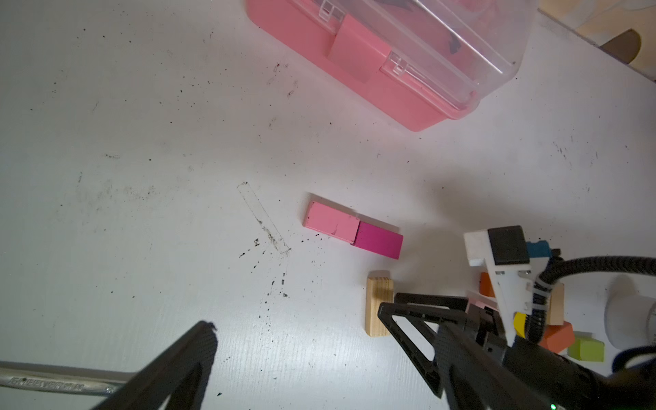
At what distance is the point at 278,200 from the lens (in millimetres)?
253

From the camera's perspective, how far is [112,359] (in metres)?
0.20

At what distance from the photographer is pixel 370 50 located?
20.5 cm

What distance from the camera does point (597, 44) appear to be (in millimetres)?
458

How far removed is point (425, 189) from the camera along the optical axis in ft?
1.01

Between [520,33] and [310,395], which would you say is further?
[310,395]

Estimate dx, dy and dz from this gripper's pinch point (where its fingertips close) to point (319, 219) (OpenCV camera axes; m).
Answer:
(-0.008, -0.035, 0.155)

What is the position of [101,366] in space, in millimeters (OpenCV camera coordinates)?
(-201, 135, 203)

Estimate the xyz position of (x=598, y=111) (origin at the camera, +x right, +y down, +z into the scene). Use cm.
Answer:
(50.6, -16.3, 42.6)

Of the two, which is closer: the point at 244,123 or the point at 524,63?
the point at 244,123

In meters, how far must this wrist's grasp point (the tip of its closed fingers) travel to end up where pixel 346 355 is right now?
0.21

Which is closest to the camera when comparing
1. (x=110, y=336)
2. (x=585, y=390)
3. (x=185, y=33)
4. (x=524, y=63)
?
(x=585, y=390)

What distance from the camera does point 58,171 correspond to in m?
0.20

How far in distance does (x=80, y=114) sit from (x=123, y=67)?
0.183ft

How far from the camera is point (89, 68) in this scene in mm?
212

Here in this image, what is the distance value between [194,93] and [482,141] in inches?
15.13

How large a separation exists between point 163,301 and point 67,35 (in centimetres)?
24.6

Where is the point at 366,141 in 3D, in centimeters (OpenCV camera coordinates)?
(4.9, -7.4, 28.8)

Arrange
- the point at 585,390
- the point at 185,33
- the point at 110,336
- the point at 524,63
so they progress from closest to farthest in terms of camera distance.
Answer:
the point at 585,390 → the point at 110,336 → the point at 185,33 → the point at 524,63

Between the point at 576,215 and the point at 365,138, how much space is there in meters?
0.41

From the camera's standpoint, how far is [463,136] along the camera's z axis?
33.3cm

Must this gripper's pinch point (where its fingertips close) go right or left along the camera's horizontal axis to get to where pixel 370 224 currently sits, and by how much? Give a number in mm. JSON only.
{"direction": "right", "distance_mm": 50}

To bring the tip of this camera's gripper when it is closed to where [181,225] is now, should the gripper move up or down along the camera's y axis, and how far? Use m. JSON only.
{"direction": "up", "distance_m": 0.031}

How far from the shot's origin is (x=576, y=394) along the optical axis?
170 millimetres

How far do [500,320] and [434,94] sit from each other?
208mm

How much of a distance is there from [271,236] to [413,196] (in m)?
0.19

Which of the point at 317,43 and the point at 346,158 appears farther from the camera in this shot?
the point at 346,158
